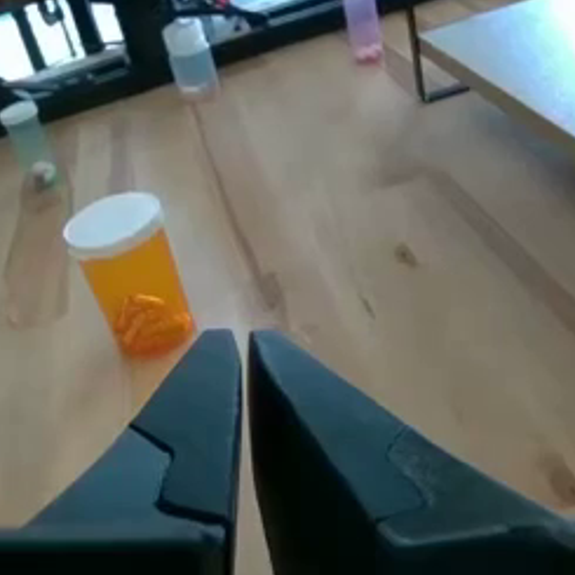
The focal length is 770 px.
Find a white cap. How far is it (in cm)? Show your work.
Pixel: (118, 221)
Endpoints: (68, 247), (158, 202)
Span in pixels = √((158 − 68)² + (247 − 202)²) = 101 px
Physical span ≈ 4.5 cm
Depth = focal length × physical span ÷ span in pixels = 770 × 4.5 ÷ 101 = 34.3 cm
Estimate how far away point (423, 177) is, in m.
0.42
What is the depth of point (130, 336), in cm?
35.1
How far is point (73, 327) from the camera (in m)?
0.40
